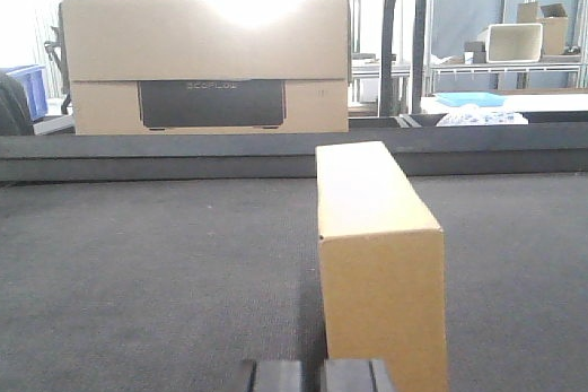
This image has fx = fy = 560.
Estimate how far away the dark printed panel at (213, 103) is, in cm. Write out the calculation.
True span ~ 24.2 cm
Endpoints: (140, 104), (283, 103)
Apparent span = sqrt((283 - 140)**2 + (104 - 103)**2) = 143 px
Distance from the camera = focal length * true span / apparent span = 560 * 24.2 / 143 = 94.8 cm
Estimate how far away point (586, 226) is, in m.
0.694
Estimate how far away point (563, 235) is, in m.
0.666
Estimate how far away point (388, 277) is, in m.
0.226
